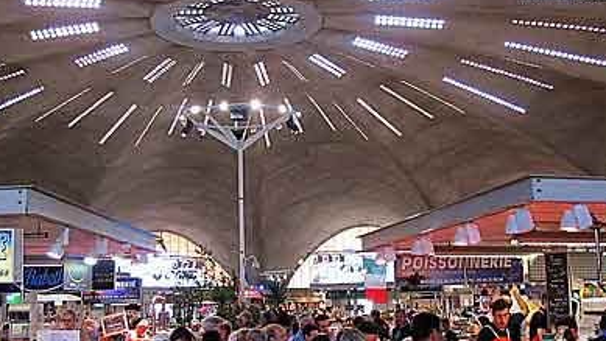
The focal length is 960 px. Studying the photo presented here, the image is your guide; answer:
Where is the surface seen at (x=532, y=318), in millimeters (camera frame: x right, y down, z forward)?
(3600, 2326, 15170)

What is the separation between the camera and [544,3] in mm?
19148

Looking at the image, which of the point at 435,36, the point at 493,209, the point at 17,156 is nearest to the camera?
the point at 493,209

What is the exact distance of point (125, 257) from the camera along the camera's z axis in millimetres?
24535

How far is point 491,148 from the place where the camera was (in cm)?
3236

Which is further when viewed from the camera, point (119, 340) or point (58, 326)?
point (119, 340)

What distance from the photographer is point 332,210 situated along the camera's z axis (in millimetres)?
42221

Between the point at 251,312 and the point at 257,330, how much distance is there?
907 cm

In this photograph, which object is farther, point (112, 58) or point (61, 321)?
point (112, 58)

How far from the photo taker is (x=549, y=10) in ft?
63.6

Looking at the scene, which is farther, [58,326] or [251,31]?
[251,31]

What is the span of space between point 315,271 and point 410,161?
10.9m

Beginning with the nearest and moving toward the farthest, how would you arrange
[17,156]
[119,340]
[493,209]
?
1. [493,209]
2. [119,340]
3. [17,156]

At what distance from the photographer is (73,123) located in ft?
101

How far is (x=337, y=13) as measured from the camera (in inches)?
837

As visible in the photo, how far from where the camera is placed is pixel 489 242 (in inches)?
833

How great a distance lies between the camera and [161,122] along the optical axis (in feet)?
106

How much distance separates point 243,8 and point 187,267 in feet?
60.8

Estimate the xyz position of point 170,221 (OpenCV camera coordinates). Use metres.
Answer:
(-5.96, 2.31, 43.10)

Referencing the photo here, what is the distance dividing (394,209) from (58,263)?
19.8 metres

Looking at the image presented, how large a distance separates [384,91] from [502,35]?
725 centimetres

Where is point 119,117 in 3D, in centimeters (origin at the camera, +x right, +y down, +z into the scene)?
(-591, -170, 3072)

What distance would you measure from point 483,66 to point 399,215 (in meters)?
16.5
